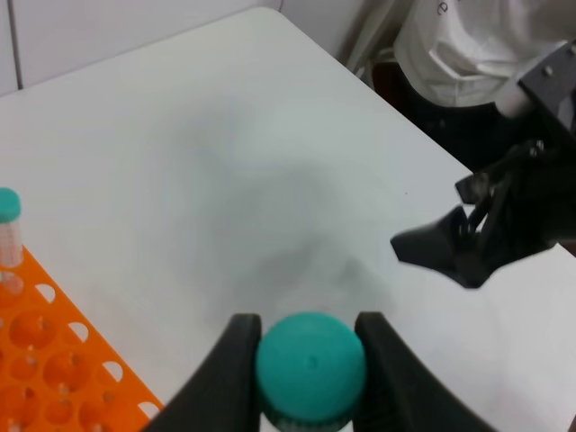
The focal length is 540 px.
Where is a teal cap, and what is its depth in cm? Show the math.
Pixel: (310, 360)
Edge pixels: (256, 371), (365, 371)
Apparent size = 365 - 256 = 109 px
Actual size ≈ 2.0 cm
Distance = focal length · actual size / apparent size = 540 · 2.0 / 109 = 9.9 cm
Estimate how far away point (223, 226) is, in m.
0.46
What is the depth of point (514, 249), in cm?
32.0
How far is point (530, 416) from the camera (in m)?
0.44
